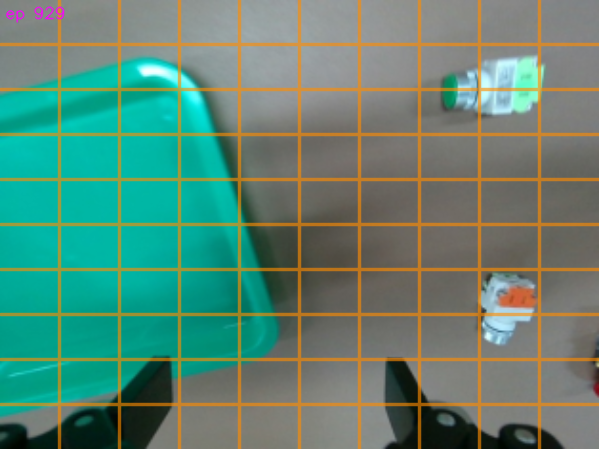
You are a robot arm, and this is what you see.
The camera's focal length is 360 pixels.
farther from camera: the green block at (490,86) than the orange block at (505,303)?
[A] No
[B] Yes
A
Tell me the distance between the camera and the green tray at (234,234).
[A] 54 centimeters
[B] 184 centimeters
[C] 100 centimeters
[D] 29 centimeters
D
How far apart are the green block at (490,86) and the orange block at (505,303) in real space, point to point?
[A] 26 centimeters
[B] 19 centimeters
B
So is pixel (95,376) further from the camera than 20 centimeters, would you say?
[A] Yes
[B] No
A
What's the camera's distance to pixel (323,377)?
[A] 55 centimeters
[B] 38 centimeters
B
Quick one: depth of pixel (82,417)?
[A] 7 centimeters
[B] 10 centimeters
B
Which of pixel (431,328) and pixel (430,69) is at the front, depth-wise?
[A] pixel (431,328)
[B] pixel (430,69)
B
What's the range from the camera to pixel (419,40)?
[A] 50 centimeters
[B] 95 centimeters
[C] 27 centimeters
C
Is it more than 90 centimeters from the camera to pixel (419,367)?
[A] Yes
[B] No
B
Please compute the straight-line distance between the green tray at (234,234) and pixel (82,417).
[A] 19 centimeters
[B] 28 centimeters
A
